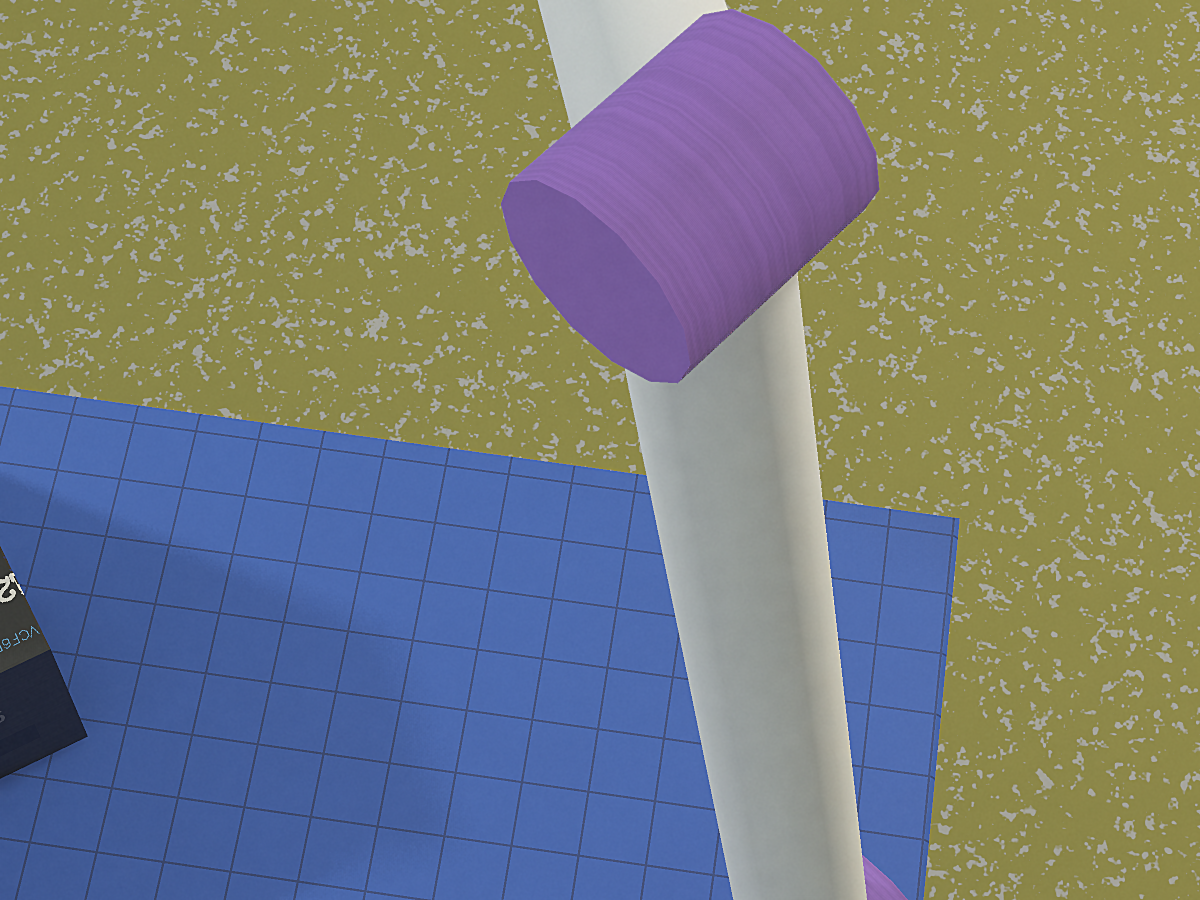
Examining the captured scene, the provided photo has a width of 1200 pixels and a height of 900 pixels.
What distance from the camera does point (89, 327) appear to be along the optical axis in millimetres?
1961

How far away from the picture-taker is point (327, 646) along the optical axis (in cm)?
112.0

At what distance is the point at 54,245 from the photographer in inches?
78.39

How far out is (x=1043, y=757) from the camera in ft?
6.000

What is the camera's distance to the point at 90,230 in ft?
6.552

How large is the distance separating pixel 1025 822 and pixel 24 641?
0.948 meters

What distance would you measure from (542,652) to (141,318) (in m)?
0.916

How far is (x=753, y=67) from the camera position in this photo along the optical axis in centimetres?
57.9

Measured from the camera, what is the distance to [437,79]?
206.1cm

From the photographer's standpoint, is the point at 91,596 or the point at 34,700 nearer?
the point at 34,700

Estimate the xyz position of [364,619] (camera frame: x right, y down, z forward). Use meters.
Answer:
(-0.096, 0.069, 1.125)

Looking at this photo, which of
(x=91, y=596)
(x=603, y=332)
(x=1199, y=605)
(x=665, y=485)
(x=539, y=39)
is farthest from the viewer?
(x=539, y=39)

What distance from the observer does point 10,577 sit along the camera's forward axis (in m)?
1.029

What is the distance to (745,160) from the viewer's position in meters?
0.572

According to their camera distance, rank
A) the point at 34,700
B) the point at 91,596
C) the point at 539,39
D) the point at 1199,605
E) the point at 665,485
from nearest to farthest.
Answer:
the point at 665,485 → the point at 34,700 → the point at 91,596 → the point at 1199,605 → the point at 539,39

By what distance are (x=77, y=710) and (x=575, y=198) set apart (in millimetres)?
600

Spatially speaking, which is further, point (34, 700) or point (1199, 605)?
point (1199, 605)

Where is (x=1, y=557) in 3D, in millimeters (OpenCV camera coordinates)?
(-225, 40, 1033)

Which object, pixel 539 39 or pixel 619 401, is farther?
pixel 539 39

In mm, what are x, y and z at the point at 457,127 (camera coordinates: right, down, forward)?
(-106, -240, 2042)

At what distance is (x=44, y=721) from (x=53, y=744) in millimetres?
25

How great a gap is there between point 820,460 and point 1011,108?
0.333 meters

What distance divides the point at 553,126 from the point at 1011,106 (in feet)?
1.128
